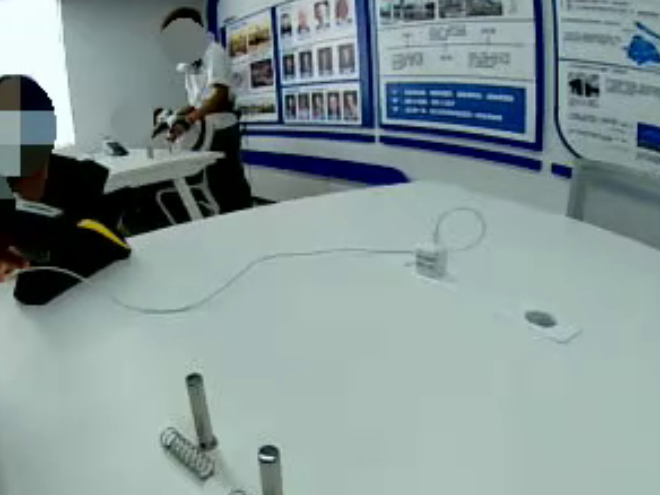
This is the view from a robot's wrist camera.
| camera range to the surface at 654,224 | 36.0 inches |
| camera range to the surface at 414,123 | 113.5 inches |
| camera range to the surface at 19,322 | 21.3 inches |
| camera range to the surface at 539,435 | 12.5 inches |
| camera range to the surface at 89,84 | 158.4 inches |
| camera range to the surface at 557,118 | 83.2 inches |
